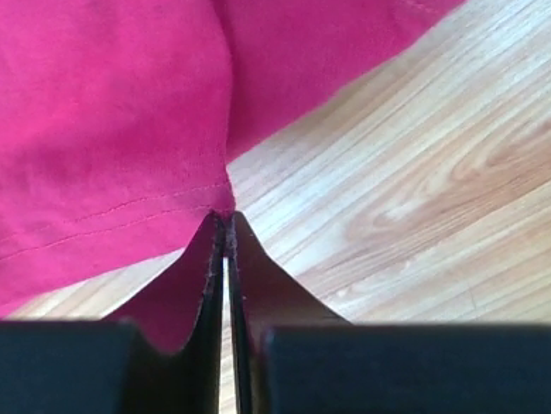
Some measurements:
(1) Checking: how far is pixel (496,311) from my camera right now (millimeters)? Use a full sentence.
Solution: The range from the camera to pixel (496,311) is 197 mm.
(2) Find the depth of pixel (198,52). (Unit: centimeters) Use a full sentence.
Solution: The camera is separated from pixel (198,52) by 14.8 cm.
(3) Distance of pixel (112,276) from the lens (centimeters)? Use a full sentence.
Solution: Pixel (112,276) has a depth from the camera of 20.6 cm.
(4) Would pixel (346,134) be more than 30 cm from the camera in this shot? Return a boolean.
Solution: false
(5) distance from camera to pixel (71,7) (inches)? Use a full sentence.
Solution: Pixel (71,7) appears at a camera distance of 5.7 in.
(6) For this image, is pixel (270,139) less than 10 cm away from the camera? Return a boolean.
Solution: false
